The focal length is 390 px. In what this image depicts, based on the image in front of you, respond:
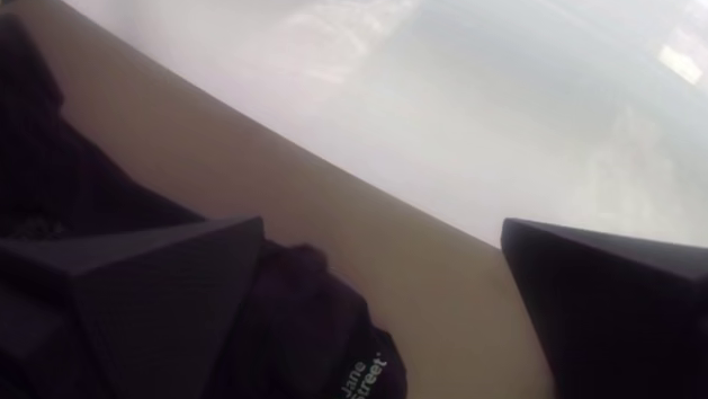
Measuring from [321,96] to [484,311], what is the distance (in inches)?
13.18

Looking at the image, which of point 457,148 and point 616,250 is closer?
point 616,250

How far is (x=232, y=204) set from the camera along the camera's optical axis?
341 millimetres

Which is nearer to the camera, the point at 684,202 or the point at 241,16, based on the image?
the point at 684,202

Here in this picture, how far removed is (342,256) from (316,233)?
0.100ft

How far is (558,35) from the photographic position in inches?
12.44

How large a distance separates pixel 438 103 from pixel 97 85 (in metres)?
0.418

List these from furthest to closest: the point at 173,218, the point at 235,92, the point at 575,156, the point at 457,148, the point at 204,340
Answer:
the point at 235,92 > the point at 457,148 > the point at 575,156 > the point at 173,218 > the point at 204,340

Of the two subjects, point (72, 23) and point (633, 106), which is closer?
point (633, 106)

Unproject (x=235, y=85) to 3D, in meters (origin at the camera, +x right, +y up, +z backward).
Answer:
(-0.184, 0.169, -0.557)

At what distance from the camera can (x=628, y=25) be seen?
27.4cm

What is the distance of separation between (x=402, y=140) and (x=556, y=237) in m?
0.416

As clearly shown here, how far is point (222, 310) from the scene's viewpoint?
8.9 centimetres

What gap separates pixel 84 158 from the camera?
0.305 metres

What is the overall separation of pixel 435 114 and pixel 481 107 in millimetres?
57

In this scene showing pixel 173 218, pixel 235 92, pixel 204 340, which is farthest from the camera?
pixel 235 92

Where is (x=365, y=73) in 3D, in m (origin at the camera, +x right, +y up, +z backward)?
(0.013, 0.150, -0.447)

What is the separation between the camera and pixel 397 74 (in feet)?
1.407

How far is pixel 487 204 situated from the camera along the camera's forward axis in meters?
0.487

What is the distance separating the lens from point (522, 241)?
94 mm

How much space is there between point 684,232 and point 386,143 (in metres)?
0.435

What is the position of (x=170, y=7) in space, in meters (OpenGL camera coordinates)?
(-0.308, 0.295, -0.522)

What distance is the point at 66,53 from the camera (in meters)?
0.400
